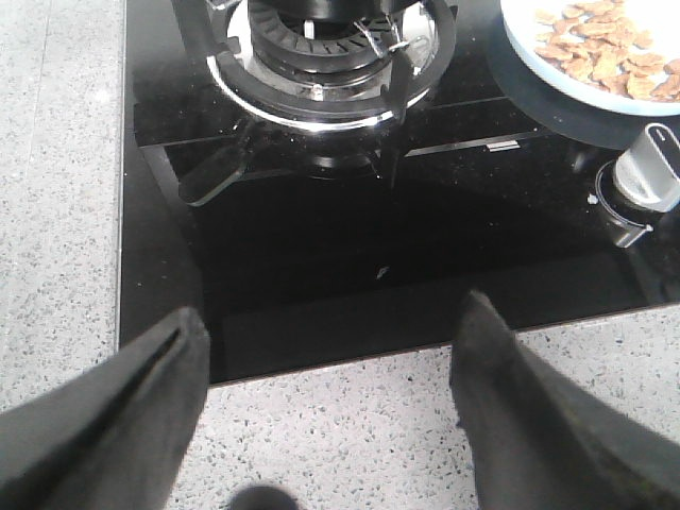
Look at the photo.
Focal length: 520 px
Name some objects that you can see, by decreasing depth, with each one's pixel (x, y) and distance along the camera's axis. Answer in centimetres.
- brown cereal flake: [543, 17]; 40.0 cm
- brown cereal flake: [560, 27]; 39.4 cm
- brown cereal flake: [584, 30]; 39.3 cm
- brown cereal flake: [623, 37]; 39.1 cm
- brown cereal flake: [643, 39]; 39.1 cm
- brown cereal flake: [549, 52]; 38.0 cm
- brown cereal flake: [645, 60]; 37.9 cm
- brown cereal flake: [608, 62]; 37.6 cm
- brown cereal flake: [641, 71]; 37.2 cm
- brown cereal flake: [581, 69]; 37.1 cm
- brown cereal flake: [616, 84]; 36.4 cm
- brown cereal flake: [639, 87]; 36.2 cm
- black gas stove: [333, 187]; 33.0 cm

